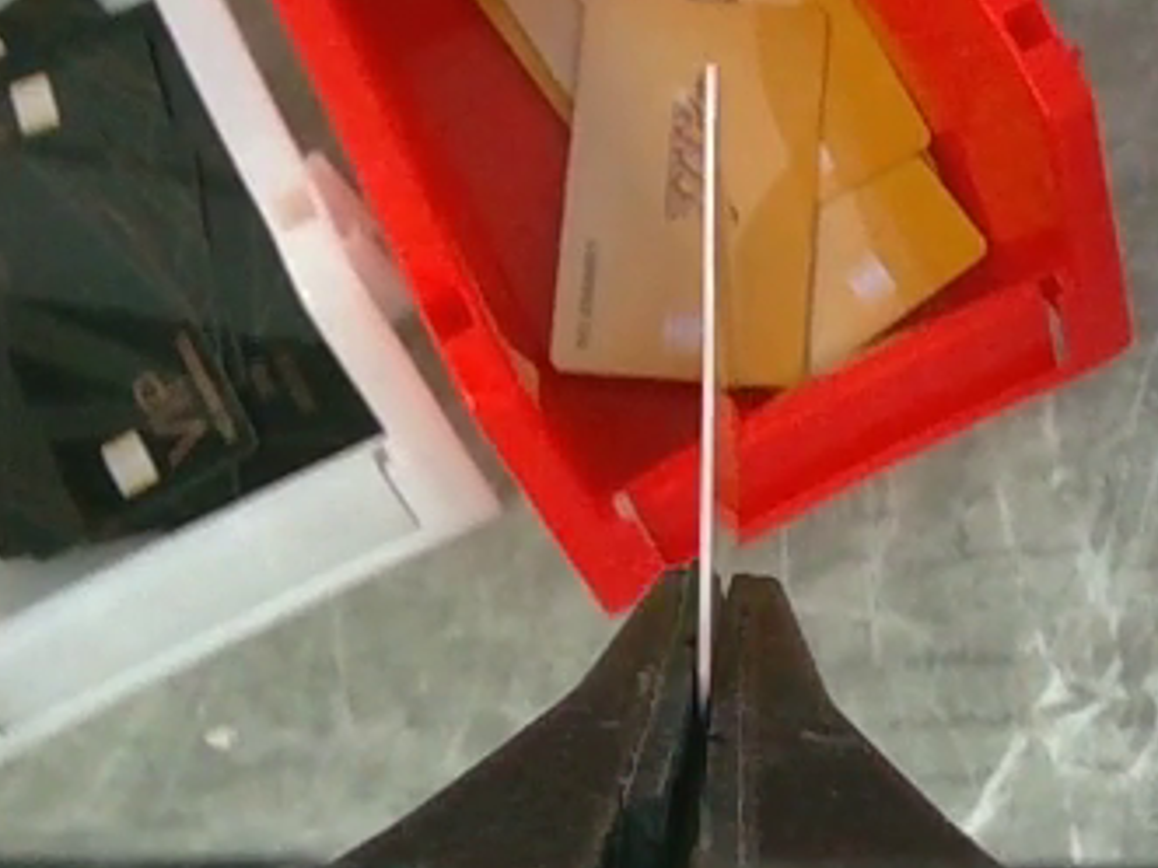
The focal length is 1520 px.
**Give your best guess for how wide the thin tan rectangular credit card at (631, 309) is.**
approx. 5.4 centimetres

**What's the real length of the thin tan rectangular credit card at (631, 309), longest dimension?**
approx. 8.4 centimetres

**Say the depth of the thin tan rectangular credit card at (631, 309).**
approx. 32.8 centimetres

